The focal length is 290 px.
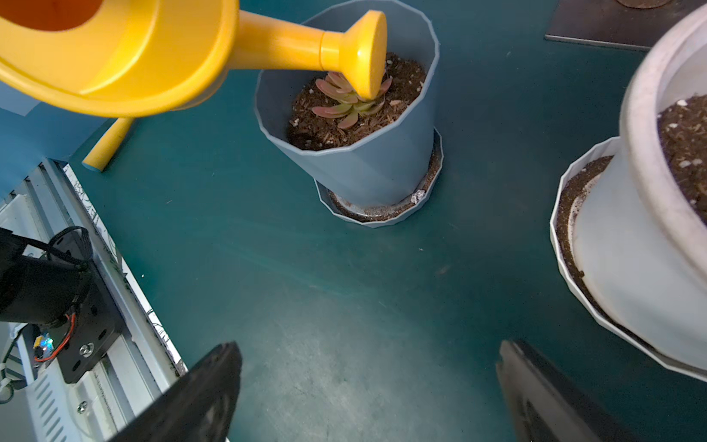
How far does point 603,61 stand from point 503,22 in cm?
11.9

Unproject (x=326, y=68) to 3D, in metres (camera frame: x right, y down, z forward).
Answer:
(-0.015, -0.081, 0.160)

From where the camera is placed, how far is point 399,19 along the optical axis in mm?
220

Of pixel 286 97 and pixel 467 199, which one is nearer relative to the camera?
pixel 286 97

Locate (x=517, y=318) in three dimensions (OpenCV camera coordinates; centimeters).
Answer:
(13.0, 7.1, 22.9)

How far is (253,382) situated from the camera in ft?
0.906

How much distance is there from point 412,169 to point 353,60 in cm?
10.7

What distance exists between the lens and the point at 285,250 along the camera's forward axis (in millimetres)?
314

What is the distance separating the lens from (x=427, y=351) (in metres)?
0.241

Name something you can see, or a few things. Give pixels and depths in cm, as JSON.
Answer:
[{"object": "yellow stick", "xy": [108, 142], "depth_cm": 46.7}, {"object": "blue-grey pot", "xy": [376, 165], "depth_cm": 20.0}, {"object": "yellow watering can", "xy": [130, 44], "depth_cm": 10.9}, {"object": "pink-green succulent", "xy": [344, 105], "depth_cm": 23.3}]

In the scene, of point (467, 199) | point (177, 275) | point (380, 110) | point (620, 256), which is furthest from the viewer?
point (177, 275)

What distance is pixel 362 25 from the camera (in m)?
0.146

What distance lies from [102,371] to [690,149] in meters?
0.522

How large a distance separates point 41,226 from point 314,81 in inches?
19.43

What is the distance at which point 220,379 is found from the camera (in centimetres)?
8.5

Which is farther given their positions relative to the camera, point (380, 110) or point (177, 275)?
point (177, 275)

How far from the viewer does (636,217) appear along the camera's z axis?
13.5cm

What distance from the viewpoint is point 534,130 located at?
276 mm
